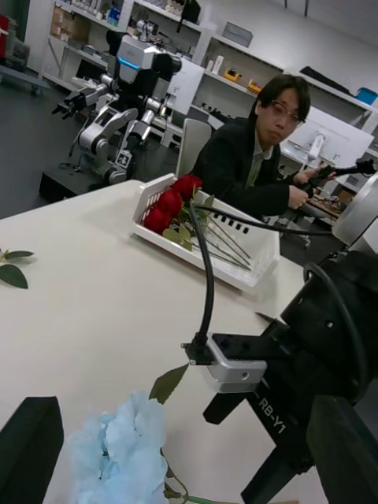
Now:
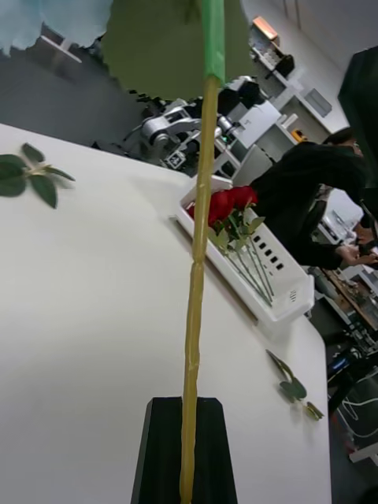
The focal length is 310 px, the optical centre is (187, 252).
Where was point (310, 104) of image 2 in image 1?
[230, 39]
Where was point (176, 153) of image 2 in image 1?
[120, 153]
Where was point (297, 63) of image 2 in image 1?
[201, 3]
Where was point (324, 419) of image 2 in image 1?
hidden
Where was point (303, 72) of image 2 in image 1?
[210, 9]
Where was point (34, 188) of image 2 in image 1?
[2, 280]
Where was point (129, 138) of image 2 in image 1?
[74, 152]
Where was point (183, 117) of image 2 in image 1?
[113, 115]
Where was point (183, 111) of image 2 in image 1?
[110, 109]
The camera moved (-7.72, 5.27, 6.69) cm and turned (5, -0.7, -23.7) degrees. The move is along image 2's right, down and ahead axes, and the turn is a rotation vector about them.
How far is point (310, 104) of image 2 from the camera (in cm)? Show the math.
In image 1: (230, 39)
Lens distortion: small
Without the rotation = (230, 39) rotated by (-5, 0.7, 23.7) degrees = (304, 109)
Disparity in x = 304 - 310 = -6 px, too small to triangulate
Depth: about 546.1 cm
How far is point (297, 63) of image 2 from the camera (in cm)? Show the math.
In image 1: (201, 3)
Lens distortion: too large to triangulate
Depth: about 544.8 cm
